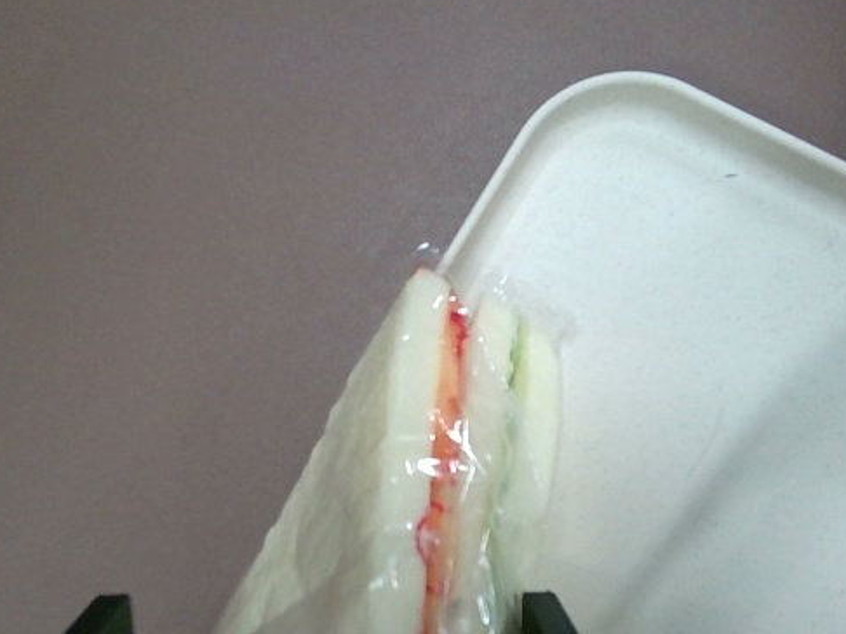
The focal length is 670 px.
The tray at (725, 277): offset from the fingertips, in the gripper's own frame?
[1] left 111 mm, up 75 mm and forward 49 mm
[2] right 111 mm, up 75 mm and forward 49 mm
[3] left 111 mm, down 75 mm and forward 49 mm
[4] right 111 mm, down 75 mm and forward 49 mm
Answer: 2
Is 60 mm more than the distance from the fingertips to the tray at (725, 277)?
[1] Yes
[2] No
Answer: 2
